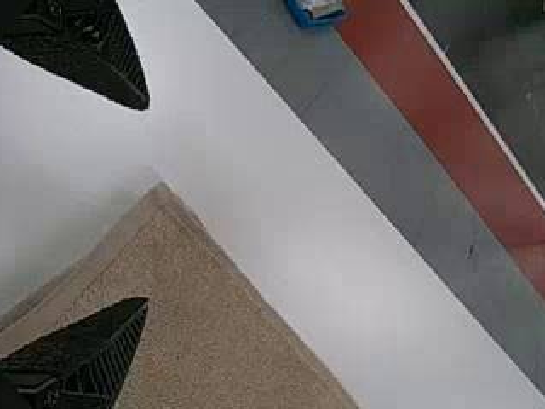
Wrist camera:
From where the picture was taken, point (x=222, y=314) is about one foot away.
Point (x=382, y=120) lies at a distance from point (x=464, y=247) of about three feet.
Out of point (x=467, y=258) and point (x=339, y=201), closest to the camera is point (x=339, y=201).
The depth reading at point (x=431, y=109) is seven feet.
